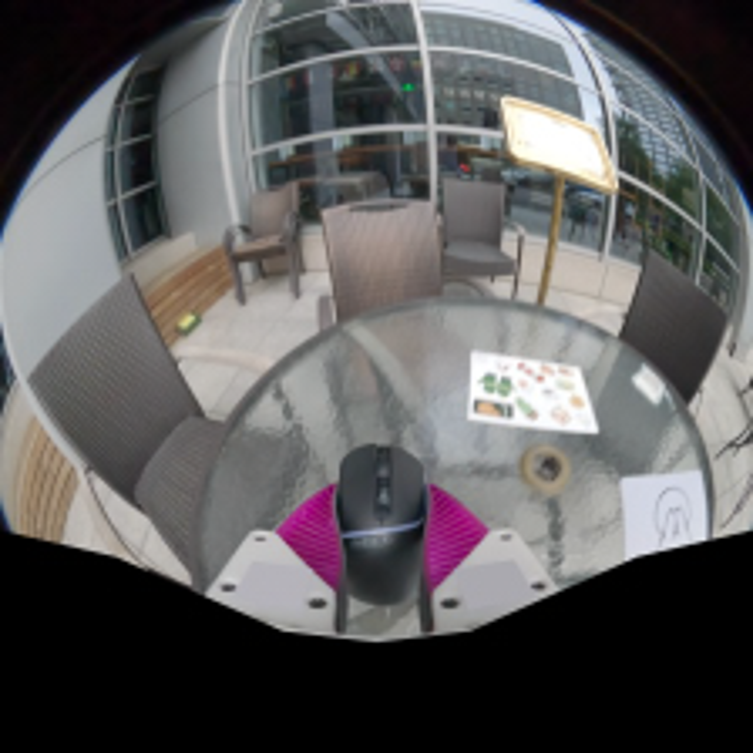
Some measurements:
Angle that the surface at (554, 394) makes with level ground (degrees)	0
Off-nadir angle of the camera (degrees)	48
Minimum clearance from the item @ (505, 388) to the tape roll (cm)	3
